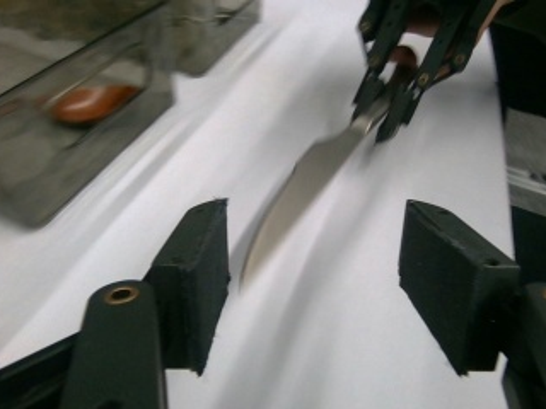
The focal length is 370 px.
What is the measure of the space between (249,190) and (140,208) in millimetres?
69

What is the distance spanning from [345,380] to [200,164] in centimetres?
16.2

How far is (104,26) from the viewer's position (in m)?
0.300

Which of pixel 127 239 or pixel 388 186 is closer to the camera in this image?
pixel 127 239

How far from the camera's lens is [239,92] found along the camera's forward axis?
31.7 cm

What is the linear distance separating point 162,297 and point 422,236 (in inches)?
2.36

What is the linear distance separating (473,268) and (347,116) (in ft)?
0.841

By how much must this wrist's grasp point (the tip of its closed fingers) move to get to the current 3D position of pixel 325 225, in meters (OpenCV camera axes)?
(0.020, 0.006, 0.117)

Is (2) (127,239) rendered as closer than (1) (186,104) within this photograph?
Yes

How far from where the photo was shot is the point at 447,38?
21.6 centimetres

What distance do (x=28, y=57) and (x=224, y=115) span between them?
18.2 cm

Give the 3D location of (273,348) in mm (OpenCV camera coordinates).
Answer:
(1, 69, 178)

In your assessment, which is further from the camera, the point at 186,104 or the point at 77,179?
the point at 186,104

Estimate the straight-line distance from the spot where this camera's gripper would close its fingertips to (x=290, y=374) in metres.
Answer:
0.092

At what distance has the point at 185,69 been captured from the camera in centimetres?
32.2

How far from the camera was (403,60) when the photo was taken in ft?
0.826

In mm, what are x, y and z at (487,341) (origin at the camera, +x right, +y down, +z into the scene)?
(42, 27, 71)

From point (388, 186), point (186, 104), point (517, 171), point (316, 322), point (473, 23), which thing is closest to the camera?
point (316, 322)

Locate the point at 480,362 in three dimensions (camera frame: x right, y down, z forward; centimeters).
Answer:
(4.2, 3.2, 7.2)

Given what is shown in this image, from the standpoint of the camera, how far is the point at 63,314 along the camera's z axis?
0.180 meters

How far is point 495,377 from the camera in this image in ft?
0.585

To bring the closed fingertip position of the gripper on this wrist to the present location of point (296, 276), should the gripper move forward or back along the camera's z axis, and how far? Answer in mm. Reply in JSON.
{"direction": "forward", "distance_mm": 92}

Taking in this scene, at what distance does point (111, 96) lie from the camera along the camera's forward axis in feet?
0.743

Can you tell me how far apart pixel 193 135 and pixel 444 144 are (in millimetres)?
199

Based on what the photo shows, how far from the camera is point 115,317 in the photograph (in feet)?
0.202

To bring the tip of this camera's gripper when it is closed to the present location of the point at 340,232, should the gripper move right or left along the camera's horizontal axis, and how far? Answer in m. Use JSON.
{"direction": "right", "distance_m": 0.029}

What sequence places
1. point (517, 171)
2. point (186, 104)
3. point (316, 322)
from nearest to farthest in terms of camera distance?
point (316, 322) → point (186, 104) → point (517, 171)
